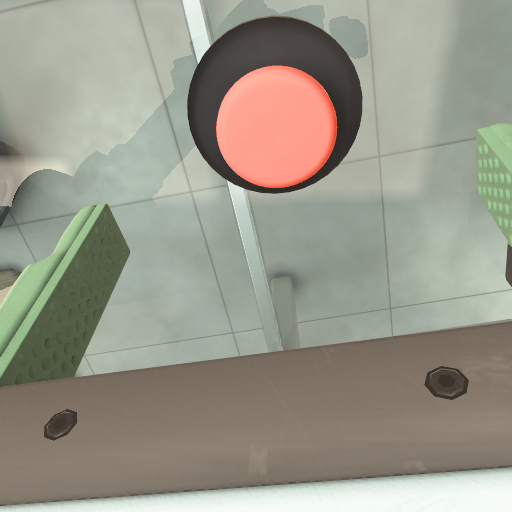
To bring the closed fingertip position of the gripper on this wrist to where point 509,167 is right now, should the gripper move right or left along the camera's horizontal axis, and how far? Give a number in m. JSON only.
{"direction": "right", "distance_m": 0.050}

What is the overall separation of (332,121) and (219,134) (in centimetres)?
4.8

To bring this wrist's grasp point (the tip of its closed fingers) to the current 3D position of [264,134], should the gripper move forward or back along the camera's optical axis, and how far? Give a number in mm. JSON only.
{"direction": "forward", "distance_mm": 57}

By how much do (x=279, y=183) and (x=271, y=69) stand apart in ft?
0.159

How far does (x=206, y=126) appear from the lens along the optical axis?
0.772ft

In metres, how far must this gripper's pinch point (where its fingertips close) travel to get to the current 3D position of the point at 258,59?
0.097

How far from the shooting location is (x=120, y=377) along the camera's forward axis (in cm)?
7.1

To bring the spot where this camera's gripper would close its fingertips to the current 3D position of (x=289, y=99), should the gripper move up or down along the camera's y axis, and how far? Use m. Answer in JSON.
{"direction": "up", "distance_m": 0.046}

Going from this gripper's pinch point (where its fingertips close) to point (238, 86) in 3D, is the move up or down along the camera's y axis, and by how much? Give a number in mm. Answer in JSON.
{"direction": "up", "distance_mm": 51}

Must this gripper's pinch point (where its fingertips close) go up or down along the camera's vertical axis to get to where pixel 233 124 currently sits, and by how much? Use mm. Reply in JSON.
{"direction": "up", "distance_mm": 37}

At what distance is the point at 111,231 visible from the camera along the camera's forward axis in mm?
155

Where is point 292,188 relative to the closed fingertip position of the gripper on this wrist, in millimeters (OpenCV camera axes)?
(10, -17, 103)

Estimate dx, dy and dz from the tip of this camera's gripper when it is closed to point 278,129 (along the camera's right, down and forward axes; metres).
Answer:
(0.000, -0.035, 0.056)

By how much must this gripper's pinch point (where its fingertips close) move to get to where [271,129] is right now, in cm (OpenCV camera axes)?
(-0.2, -3.5, 5.6)

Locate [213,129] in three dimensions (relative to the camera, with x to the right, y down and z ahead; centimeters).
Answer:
(-2.0, -6.1, 23.6)

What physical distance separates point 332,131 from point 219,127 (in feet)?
0.157

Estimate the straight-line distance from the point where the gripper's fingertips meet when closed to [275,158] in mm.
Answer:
67

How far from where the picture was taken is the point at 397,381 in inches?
2.33

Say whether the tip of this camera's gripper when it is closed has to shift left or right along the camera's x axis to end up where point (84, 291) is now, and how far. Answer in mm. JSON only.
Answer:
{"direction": "left", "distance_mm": 56}

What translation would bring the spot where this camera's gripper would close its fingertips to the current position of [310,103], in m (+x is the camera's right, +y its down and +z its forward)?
(0.013, -0.044, 0.050)
